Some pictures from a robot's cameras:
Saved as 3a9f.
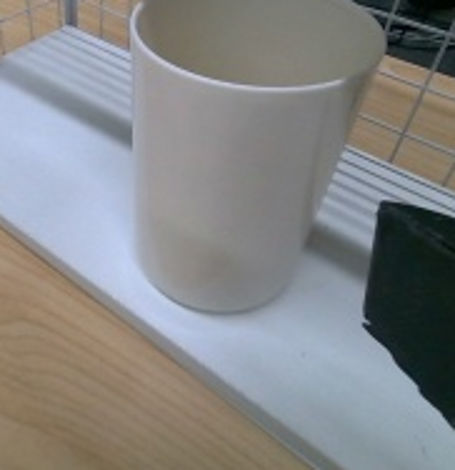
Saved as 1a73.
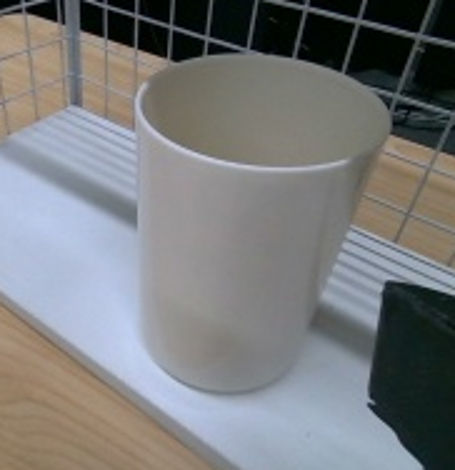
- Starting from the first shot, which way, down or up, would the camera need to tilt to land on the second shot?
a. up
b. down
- a
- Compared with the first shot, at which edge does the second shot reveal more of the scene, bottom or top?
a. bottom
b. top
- b
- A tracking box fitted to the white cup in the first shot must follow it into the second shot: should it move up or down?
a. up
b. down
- b
